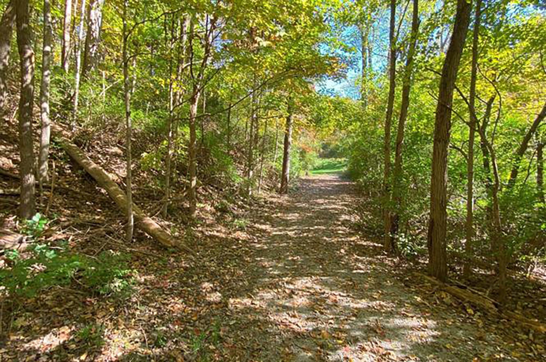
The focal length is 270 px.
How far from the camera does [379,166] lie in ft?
36.0

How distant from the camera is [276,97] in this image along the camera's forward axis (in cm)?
992

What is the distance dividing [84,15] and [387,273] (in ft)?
37.3

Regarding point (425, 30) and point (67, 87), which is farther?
point (67, 87)

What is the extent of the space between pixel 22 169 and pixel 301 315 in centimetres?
434

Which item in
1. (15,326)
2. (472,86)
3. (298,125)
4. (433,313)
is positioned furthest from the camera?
(298,125)

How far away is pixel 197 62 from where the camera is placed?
20.0 feet

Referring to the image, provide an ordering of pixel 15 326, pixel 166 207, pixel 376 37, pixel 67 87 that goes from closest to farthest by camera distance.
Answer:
1. pixel 15 326
2. pixel 166 207
3. pixel 67 87
4. pixel 376 37

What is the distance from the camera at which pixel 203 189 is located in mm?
8531

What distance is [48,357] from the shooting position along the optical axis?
2.38 meters

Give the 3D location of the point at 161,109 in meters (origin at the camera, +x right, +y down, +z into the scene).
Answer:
(-3.50, -2.24, 8.42)

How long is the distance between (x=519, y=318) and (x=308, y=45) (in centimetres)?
630

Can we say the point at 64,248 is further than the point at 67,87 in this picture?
No

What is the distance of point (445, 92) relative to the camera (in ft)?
14.9

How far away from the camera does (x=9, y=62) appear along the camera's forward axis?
21.9 ft

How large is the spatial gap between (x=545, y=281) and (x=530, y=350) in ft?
7.99

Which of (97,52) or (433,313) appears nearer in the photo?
(433,313)

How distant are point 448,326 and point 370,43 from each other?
17520 mm

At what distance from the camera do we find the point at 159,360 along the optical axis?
260 cm

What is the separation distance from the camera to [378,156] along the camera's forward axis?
10.7 metres

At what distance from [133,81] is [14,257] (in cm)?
549

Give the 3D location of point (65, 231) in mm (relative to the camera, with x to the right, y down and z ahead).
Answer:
(-3187, 779, 4109)

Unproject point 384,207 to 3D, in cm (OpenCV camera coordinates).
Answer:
(264, 63, 636)
